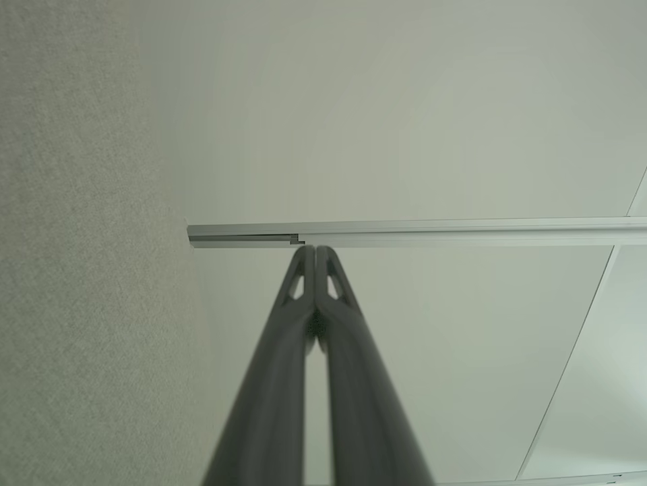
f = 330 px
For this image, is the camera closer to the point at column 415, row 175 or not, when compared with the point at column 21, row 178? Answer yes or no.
no

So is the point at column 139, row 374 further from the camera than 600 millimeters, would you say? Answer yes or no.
no

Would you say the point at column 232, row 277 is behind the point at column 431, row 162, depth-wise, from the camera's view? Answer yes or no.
yes

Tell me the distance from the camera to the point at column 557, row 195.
746 millimeters

